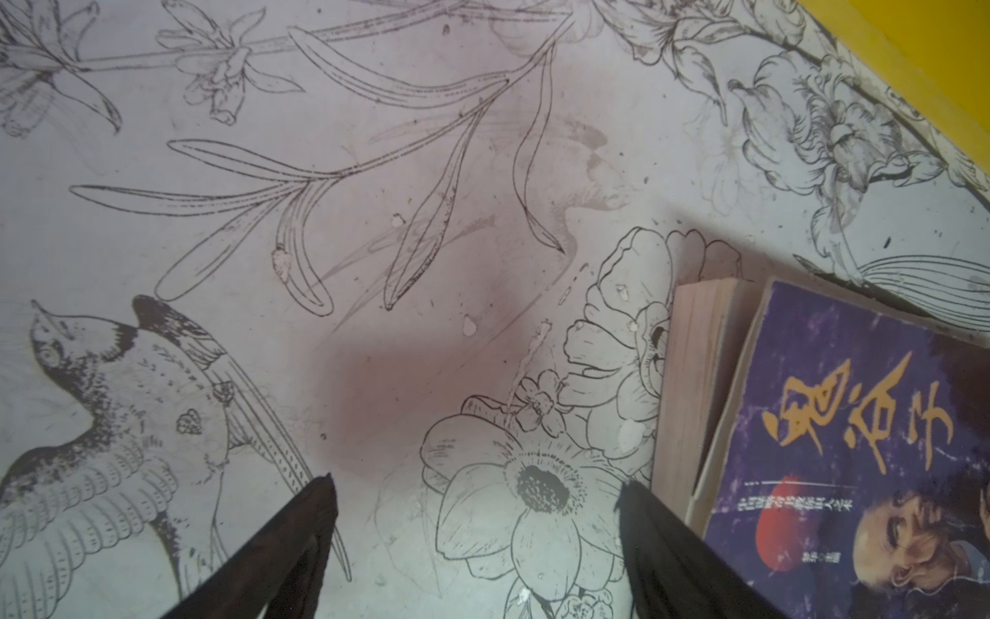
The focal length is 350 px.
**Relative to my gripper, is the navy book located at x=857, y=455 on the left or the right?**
right

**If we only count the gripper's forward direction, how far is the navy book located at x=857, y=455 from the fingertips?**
about 0.038 meters

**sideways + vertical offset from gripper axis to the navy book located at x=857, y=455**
0.159 meters right, 0.029 meters down

